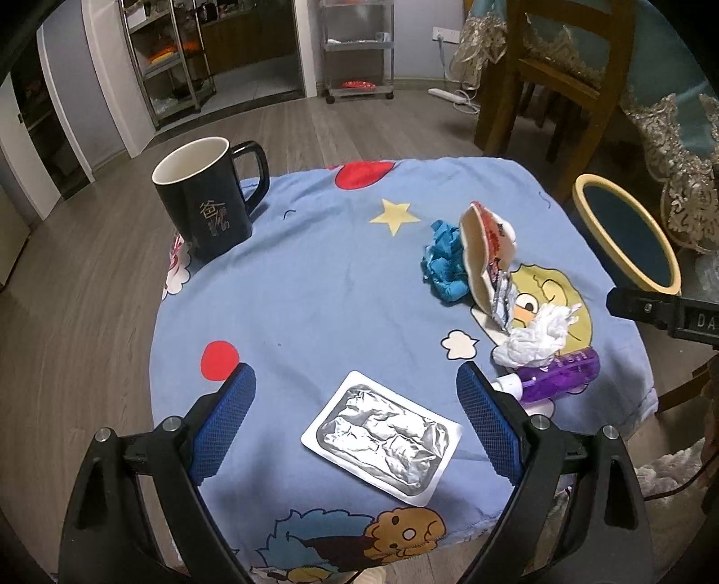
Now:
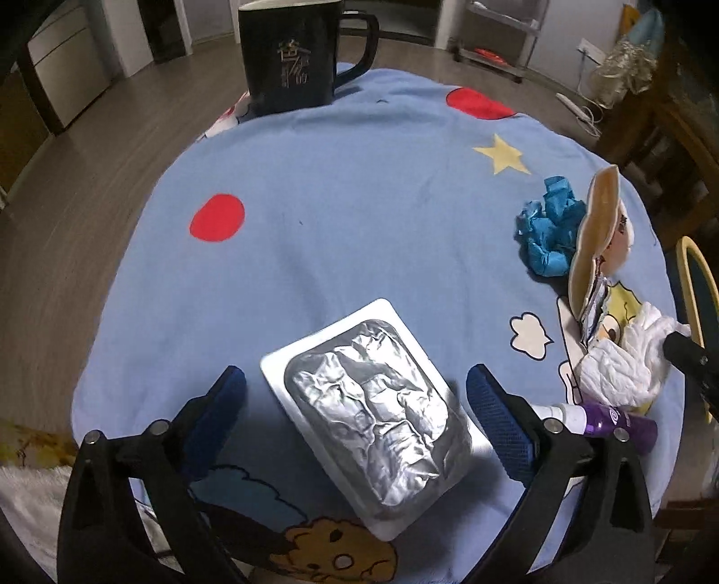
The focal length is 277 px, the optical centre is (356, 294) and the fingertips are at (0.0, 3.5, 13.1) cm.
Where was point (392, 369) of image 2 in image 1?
[376, 410]
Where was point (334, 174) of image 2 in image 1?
[282, 296]
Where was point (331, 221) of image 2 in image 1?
[296, 334]
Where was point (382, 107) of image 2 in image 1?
[291, 220]
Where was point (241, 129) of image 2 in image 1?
[196, 280]
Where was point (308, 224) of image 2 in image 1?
[284, 343]
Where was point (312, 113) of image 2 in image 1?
[243, 247]
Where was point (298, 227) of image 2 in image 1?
[279, 349]
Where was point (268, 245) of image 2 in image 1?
[264, 367]
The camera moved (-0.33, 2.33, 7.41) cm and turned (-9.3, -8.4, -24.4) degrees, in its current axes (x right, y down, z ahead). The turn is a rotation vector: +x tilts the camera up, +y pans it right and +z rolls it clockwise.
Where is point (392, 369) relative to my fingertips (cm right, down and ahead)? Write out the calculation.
Match in image 1: (376, 410)
Lens distortion: too large to triangulate
Depth ≈ 11.7 cm
Right of the camera ≈ 1.6 cm
Down from the camera ≈ 3.3 cm
From the fingertips = (right, down, depth) - fingertips = (1.6, 3.3, 11.7) - (0.0, 3.5, 13.1) = (1.6, -0.2, -1.4) cm
Between the fingers? yes
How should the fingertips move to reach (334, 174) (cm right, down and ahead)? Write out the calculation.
Match in image 1: (282, 296)
Lens distortion: too large to triangulate
Depth ≈ 17.5 cm
Right of the camera ≈ -1.5 cm
Down from the camera ≈ -8.1 cm
From the fingertips = (right, down, depth) - fingertips = (-1.5, -8.1, 17.5) - (0.0, 3.5, 13.1) = (-1.5, -11.6, 4.4) cm
Between the fingers? no
